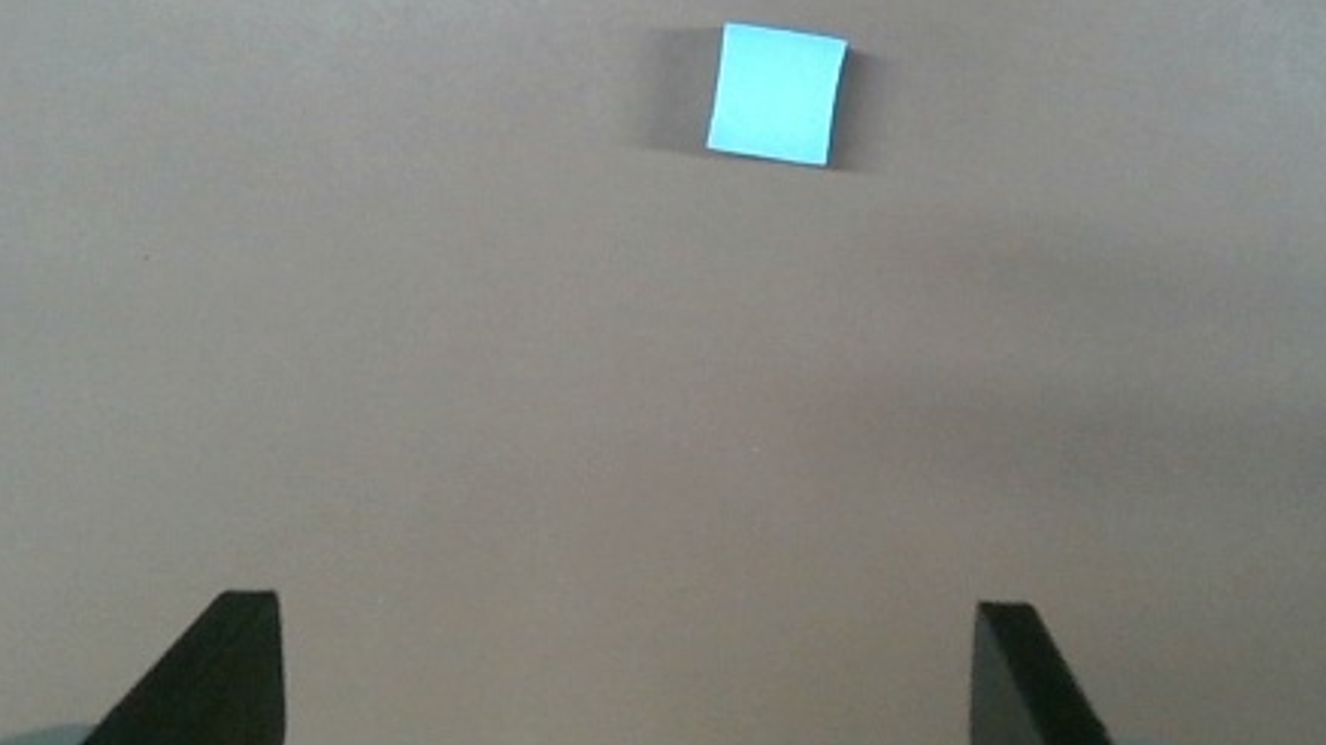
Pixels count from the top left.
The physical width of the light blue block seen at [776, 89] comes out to 0.056 meters.
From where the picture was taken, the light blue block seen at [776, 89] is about 0.570 meters away.
